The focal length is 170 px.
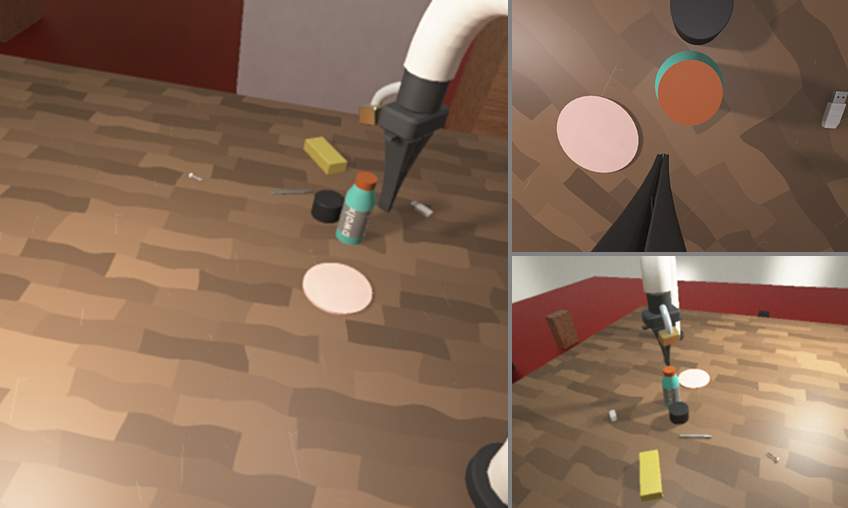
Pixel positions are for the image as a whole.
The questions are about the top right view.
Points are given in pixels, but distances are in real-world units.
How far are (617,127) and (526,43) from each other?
0.124 metres

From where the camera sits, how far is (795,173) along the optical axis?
0.214 metres

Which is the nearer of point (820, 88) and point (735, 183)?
point (820, 88)

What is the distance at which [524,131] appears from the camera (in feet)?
0.689

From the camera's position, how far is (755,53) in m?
0.174

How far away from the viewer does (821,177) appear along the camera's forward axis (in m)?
0.214

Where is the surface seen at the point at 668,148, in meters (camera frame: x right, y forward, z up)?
(-0.014, 0.210, -0.027)

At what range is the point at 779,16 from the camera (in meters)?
0.164

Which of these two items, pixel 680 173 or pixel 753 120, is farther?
pixel 680 173

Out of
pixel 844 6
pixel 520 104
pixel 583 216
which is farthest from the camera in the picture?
pixel 583 216

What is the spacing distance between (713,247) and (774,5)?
31.1cm

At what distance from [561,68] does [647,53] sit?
9.5 centimetres

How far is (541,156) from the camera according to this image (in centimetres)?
22.0

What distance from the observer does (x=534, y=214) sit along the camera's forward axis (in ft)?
0.819

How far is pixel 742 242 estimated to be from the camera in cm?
25.2

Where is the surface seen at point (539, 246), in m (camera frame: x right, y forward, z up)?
(-0.220, 0.270, -0.188)

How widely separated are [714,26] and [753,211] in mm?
229
